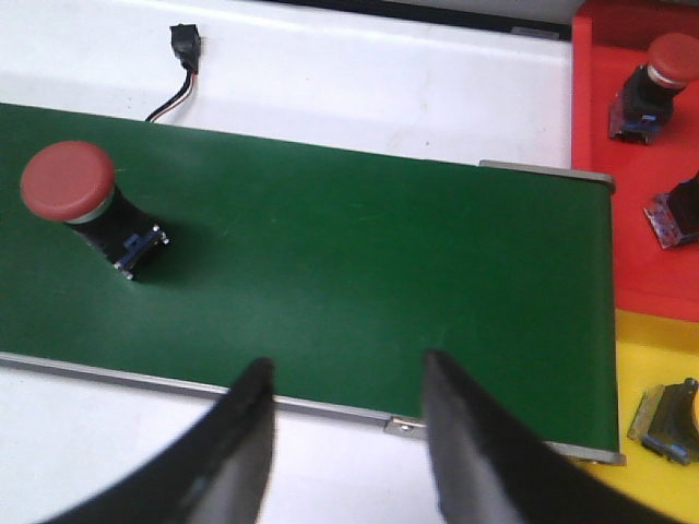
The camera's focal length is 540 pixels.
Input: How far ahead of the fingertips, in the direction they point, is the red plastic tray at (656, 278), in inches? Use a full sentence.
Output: In the gripper's forward direction, the gap from the tips to the red plastic tray at (656, 278) measures 9.1 in.
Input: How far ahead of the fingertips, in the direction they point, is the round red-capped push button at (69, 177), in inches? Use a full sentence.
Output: In the gripper's forward direction, the gap from the tips to the round red-capped push button at (69, 177) measures 4.6 in.
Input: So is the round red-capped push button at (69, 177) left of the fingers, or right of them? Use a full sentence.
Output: Compared with the jaws, the round red-capped push button at (69, 177) is off to the left.
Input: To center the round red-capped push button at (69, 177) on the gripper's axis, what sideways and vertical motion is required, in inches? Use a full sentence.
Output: The in-plane displacement from the gripper axis to the round red-capped push button at (69, 177) amounts to 4.6 in left and 0.8 in up.
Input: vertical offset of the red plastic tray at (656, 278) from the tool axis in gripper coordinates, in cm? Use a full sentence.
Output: The up/down move of the end effector in its own frame that lines it up with the red plastic tray at (656, 278) is 7.3 cm down.
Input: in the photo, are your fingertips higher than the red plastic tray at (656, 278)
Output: No.
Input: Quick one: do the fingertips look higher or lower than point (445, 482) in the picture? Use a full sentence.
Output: In the picture, the fingertips appear higher than point (445, 482).
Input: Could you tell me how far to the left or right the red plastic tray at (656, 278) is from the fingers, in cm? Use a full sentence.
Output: The arm's lateral step to align the jaws with the red plastic tray at (656, 278) is 20.0 cm right.
